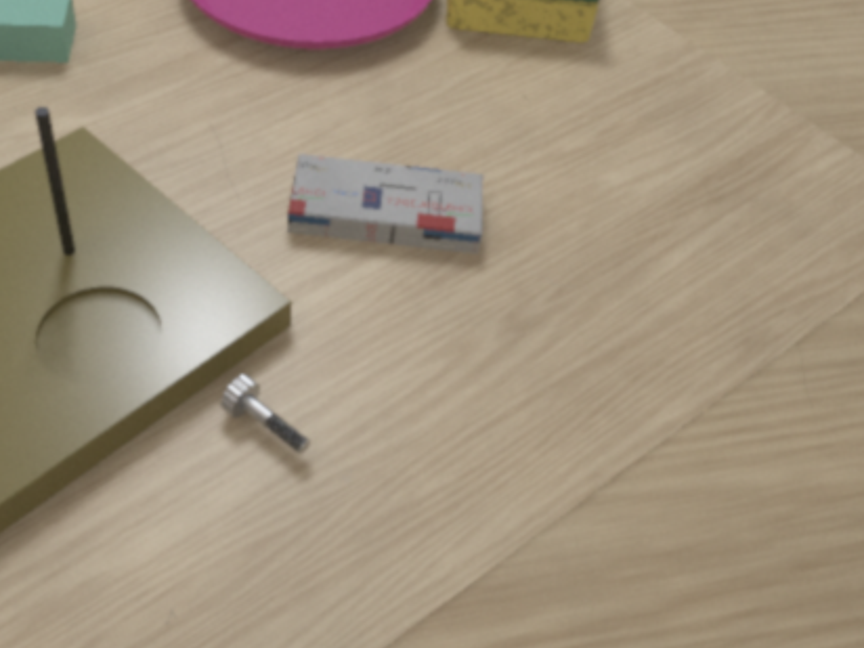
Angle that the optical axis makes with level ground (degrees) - 50°
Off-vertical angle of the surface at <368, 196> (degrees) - 90°
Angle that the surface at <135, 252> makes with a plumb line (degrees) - 90°
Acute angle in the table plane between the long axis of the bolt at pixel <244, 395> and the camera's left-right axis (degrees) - 37°
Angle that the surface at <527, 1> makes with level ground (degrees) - 89°
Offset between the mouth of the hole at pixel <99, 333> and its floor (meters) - 0.003 metres
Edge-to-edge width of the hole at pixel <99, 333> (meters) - 0.043 metres
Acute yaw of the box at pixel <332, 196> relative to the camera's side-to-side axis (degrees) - 2°
